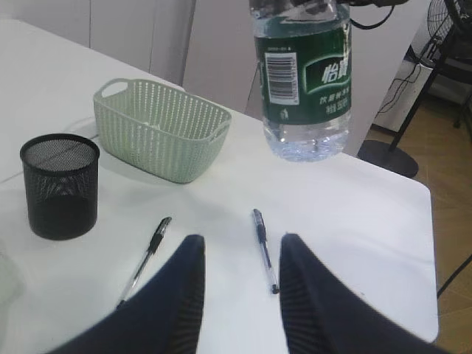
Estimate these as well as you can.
Please state whether the bottle is down or up from the basket seen at [151, 136] in the image frame. up
Which way should the gripper move sideways to line up with the basket seen at [151, 136], left or right? left
The bottle is where the basket seen at [151, 136] needs to go. Does it have to move closer to the camera or farther from the camera? closer
Pick the basket seen at [151, 136] as your reference: is the bottle to the left or to the right in the frame? right
